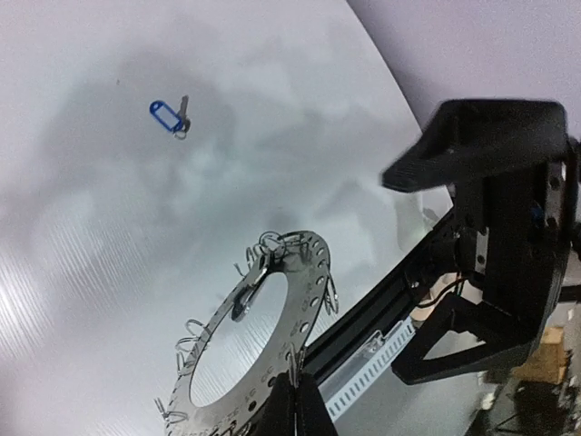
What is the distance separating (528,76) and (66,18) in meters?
0.770

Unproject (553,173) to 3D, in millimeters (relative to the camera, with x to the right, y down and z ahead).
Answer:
(125, -21, 105)

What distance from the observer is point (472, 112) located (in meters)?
0.122

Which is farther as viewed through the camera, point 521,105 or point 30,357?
point 30,357

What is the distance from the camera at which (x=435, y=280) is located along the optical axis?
1.705ft

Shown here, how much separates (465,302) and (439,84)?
585mm

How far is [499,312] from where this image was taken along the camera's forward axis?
147 mm

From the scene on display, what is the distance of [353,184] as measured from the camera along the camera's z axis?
475 millimetres

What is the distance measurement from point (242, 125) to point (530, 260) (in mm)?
357

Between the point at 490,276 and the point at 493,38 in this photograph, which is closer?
the point at 490,276

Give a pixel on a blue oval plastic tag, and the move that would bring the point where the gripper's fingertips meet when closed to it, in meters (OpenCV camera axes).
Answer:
[167, 116], offset (-0.143, -0.178, 0.252)

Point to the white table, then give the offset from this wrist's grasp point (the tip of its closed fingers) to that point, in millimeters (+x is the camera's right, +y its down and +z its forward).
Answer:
(82, 272), offset (-210, 1, 178)

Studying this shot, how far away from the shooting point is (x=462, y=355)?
0.414 ft

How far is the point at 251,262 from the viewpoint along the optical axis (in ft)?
1.214

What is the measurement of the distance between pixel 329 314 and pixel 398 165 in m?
0.346

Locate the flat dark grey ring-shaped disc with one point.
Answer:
[307,282]

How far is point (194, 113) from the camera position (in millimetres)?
363

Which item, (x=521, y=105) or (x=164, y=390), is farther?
(x=164, y=390)

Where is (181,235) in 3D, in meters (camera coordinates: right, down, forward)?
(-0.114, 0.018, 0.333)

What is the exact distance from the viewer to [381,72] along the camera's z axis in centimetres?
58.0
